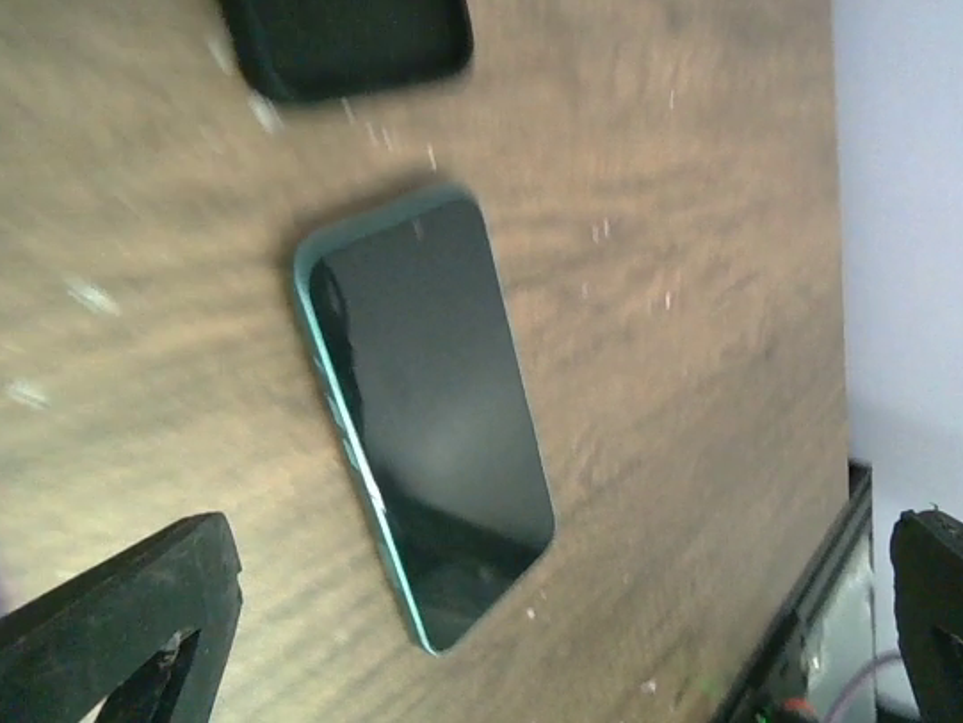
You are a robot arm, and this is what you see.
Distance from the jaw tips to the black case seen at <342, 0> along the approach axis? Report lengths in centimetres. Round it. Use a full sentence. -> The gripper's remaining advance to be level with the black case seen at <342, 0> is 14 cm.
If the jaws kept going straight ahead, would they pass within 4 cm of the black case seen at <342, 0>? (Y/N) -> N
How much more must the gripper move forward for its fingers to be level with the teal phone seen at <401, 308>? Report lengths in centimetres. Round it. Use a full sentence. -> Ignoring sideways offset, the teal phone seen at <401, 308> is ahead of the fingertips along the approach axis by 12 cm.
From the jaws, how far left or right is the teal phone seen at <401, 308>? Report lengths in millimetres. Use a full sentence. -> In the left-right direction, the teal phone seen at <401, 308> is displaced from the claw by 48 mm left.
